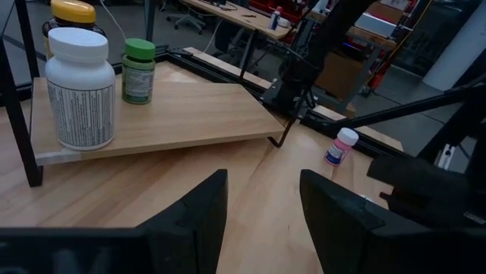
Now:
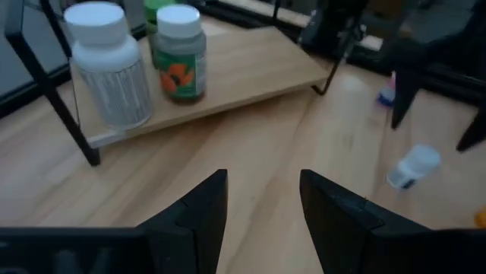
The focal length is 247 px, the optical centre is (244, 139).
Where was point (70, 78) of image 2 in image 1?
[30, 97]
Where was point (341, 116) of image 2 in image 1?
[294, 167]
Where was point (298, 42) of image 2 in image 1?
[260, 99]
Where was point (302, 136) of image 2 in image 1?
[258, 181]
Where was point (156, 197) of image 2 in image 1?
[99, 226]
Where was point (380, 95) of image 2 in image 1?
[328, 153]
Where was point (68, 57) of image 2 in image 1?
[34, 77]
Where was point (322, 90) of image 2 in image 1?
[278, 142]
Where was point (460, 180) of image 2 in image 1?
hidden
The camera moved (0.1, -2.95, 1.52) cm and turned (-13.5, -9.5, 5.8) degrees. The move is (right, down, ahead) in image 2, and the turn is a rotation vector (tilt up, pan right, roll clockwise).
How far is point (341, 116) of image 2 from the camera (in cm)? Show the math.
Same point in image 1: (294, 167)
Lens distortion: small
With the camera's turn undone = (294, 167) rotated by (13.5, 9.5, -5.8) degrees = (339, 101)
Disparity in y = 101 - 116 = -15 px
Pixels from centre = 101 - 139 = -38 px
Depth = (focal length * move down - pixels from centre * move ahead) / disparity = (247 * (-2.95) - (-38) * 1.52) / (-15) = (-728.65 - (-57.76)) / (-15) = -670.89 / (-15) = 44.7 cm
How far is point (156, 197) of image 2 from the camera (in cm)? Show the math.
Same point in image 1: (99, 226)
Lens distortion: small
With the camera's turn undone = (99, 226) rotated by (13.5, 9.5, -5.8) degrees = (161, 171)
Disparity in y = 171 - 197 = -26 px
Pixels from centre = 171 - 139 = 32 px
Depth = (focal length * move down - pixels from centre * move ahead) / disparity = (247 * (-2.95) - 32 * 1.52) / (-26) = (-728.65 - 48.64) / (-26) = -777.29 / (-26) = 29.9 cm
